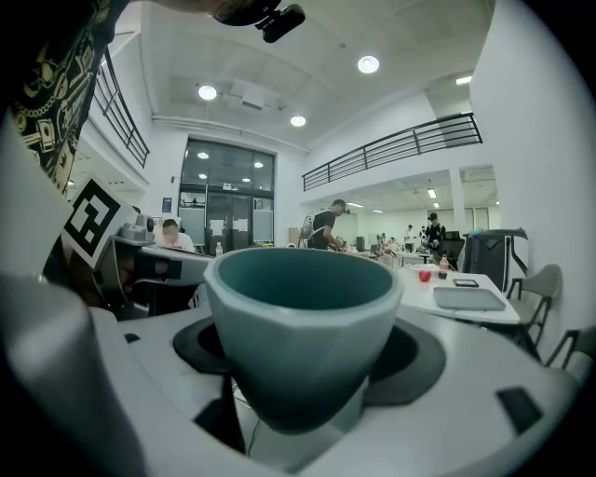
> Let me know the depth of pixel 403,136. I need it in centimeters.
266.9 centimeters.
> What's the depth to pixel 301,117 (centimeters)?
385.1 centimeters.
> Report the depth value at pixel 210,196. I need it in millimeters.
4172 millimeters.
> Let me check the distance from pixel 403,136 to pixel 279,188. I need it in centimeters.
449.7 centimeters.
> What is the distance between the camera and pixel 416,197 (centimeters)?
428.9 centimeters.
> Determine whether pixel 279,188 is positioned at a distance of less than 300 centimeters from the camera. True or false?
False.
